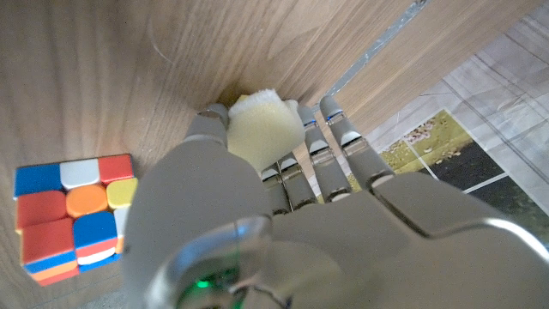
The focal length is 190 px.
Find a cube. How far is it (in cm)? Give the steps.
Pixel: (115, 164)
Endpoints: (113, 155), (117, 179)
Apparent span = sqrt((117 - 113)**2 + (179 - 155)**2) = 24 px
True span ~ 1.7 cm
Distance = focal length * true span / apparent span = 190 * 1.7 / 24 = 13.5 cm
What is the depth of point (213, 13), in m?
0.091
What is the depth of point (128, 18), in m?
0.079
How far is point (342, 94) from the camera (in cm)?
21.7
